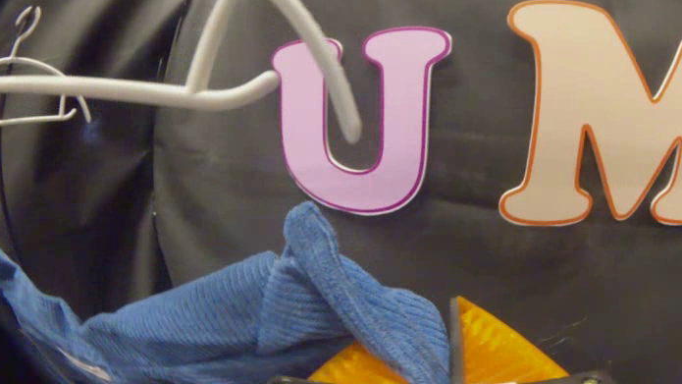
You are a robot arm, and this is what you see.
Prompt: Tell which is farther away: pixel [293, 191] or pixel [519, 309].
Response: Pixel [293, 191].

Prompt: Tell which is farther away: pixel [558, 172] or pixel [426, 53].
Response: Pixel [426, 53].

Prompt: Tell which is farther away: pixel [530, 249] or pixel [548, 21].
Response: Pixel [530, 249].

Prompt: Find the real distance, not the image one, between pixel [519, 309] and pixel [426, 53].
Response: 14.9 inches.

